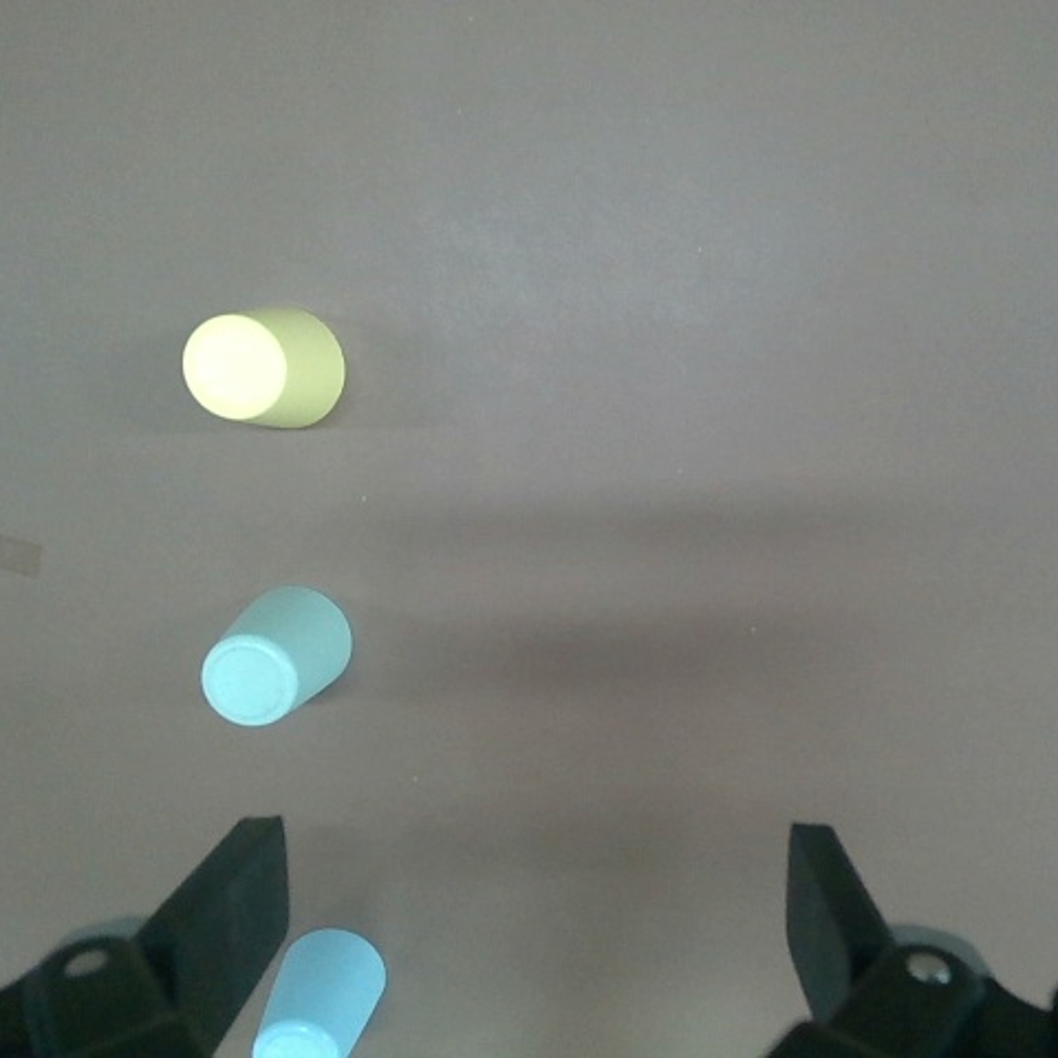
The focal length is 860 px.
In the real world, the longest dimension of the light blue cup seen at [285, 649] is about 3.9 in.
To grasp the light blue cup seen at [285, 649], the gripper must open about 2.6 in.
